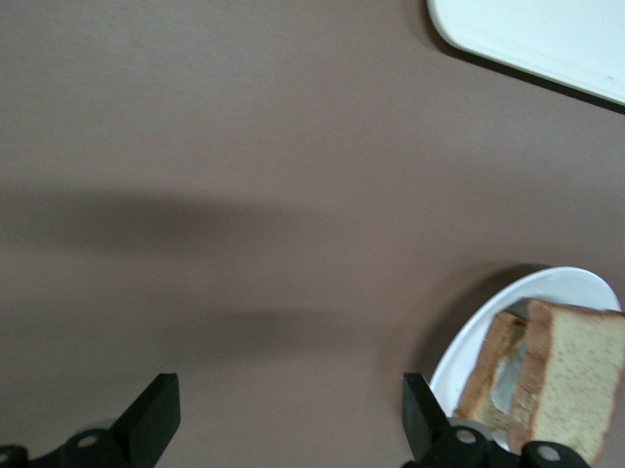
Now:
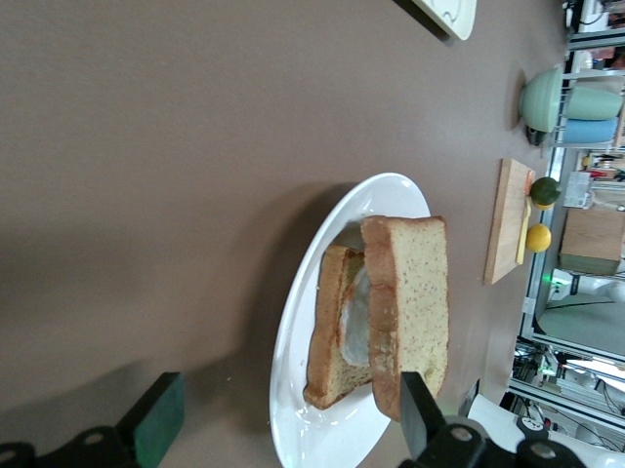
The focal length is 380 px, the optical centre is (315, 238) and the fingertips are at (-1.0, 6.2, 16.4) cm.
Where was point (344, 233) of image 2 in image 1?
[517, 304]
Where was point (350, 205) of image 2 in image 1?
[525, 286]
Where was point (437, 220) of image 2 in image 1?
[620, 317]
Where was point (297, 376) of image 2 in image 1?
[450, 398]
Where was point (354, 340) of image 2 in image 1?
[504, 390]
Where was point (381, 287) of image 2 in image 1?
[534, 356]
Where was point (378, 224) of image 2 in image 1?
[542, 308]
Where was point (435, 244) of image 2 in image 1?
[609, 337]
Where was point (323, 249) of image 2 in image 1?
[495, 312]
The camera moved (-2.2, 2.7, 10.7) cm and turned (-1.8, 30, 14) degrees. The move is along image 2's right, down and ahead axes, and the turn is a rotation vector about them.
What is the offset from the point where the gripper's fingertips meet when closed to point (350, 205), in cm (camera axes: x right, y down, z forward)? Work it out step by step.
In image 1: (525, 286)
Lens distortion: small
Corrected for the turn = (525, 286) rotated by (1.8, -30, -14) degrees = (313, 246)
Disparity in y = 246 - 205 = 41 px
Pixels from centre = 246 - 238 = 8 px
Depth = (focal length * move down - pixels from centre * move ahead) / disparity = (380 * 2.7 - 8 * 10.7) / 41 = (1026 - 85.6) / 41 = 940.4 / 41 = 22.9 cm
Right of the camera = (x - centre x) * depth / focal length = (350 - 315) * 22.9 / 380 = 2.1 cm
Down from the camera = (y - centre y) * depth / focal length = (205 - 238) * 22.9 / 380 = -2.0 cm
From the fingertips = (right, down, depth) - fingertips = (2.1, -2.0, 22.9) - (-1.0, 6.2, 16.4) = (3.1, -8.2, 6.5) cm
Would closing now pinch that exact spot? no
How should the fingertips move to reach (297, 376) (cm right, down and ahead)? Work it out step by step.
In image 1: (450, 398)
Lens distortion: small, but the parallax is too slight for a reliable depth
Depth ≈ 24.9 cm
Right of the camera = (x - centre x) * depth / focal length = (297 - 315) * 24.9 / 380 = -1.2 cm
Down from the camera = (y - centre y) * depth / focal length = (376 - 238) * 24.9 / 380 = 9.0 cm
From the fingertips = (right, down, depth) - fingertips = (-1.2, 9.0, 24.9) - (-1.0, 6.2, 16.4) = (-0.2, 2.8, 8.5) cm
Would closing now pinch that exact spot? no
